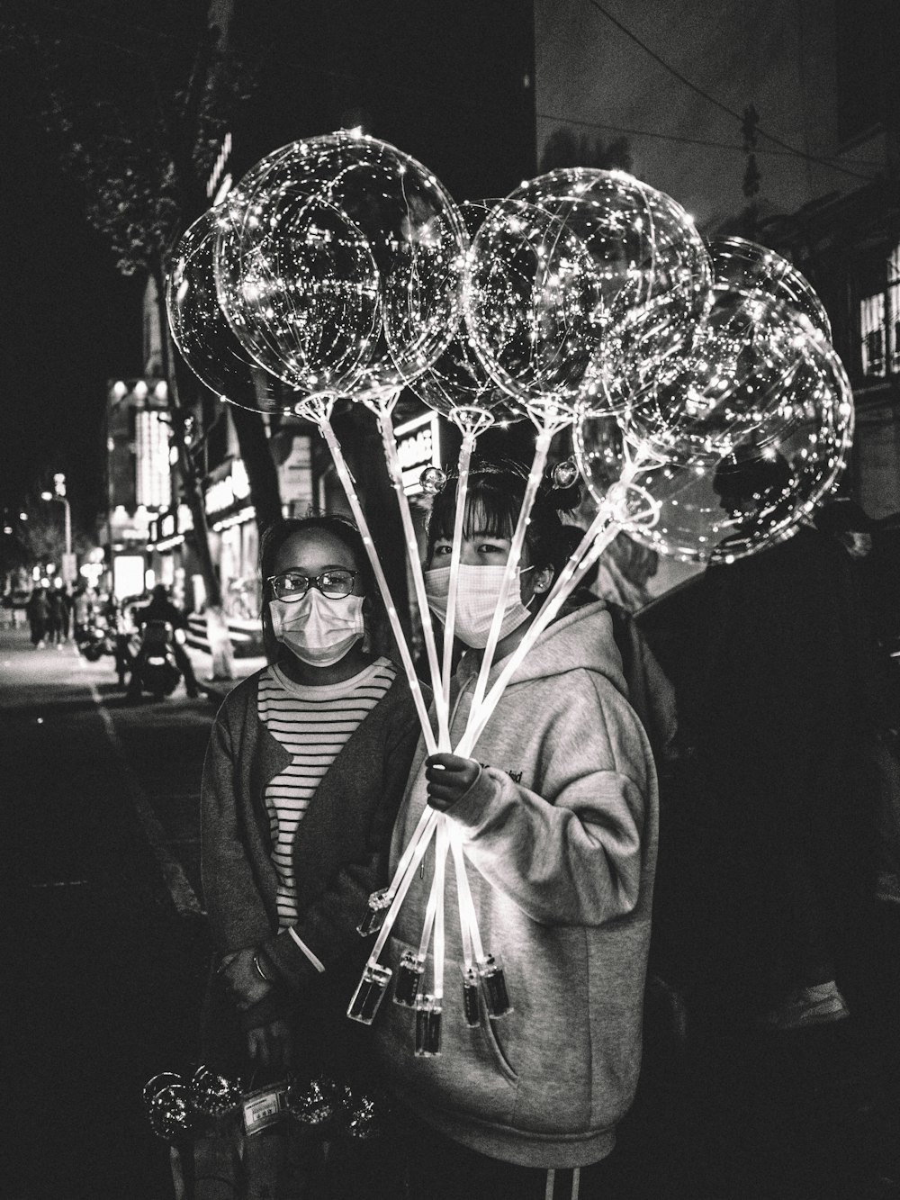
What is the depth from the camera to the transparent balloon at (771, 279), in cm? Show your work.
Edges: (707, 247), (825, 310)
True span parallel to the image plane ≈ 32.0 cm
Span in pixels = √((825 - 707)² + (310 - 247)²) = 134 px
Focal length ≈ 970 px
Distance from the camera = focal length · true span / span in pixels = 970 · 32.0 / 134 = 231.6 cm
